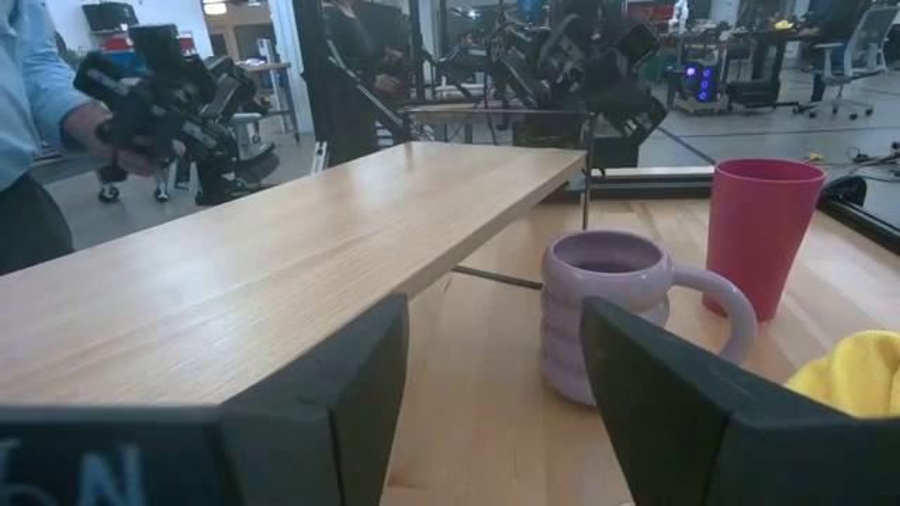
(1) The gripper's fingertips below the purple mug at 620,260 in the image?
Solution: Yes.
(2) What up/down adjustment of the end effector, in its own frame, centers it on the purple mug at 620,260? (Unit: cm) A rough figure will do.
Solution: The up/down offset of the purple mug at 620,260 from the tool axis, in the gripper frame, is 7 centimeters down.
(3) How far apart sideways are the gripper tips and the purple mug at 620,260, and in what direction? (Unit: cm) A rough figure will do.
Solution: The side-to-side move that centers the gripper on the purple mug at 620,260 is 11 centimeters right.
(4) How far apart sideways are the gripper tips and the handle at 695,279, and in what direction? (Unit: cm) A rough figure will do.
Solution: The side-to-side move that centers the gripper on the handle at 695,279 is 15 centimeters right.
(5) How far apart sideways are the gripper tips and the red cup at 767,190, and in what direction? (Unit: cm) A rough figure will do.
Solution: The side-to-side move that centers the gripper on the red cup at 767,190 is 24 centimeters right.
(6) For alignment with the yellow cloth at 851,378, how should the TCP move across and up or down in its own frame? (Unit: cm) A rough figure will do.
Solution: Aligning the claw with the yellow cloth at 851,378 in the gripper's frame takes 25 centimeters right and 12 centimeters down.
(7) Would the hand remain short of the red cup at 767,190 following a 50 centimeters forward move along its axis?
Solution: no
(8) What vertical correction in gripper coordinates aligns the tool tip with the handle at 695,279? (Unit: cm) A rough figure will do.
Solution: In the gripper frame, the vertical correction needed to align with the handle at 695,279 is 6 centimeters down.
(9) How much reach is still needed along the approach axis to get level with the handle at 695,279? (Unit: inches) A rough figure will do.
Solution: In the pointing direction, the distance still to close between the jaws and the handle at 695,279 is 7 inches.
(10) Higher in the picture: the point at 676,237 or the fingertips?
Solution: In the picture, the point at 676,237 appears higher than the fingertips.
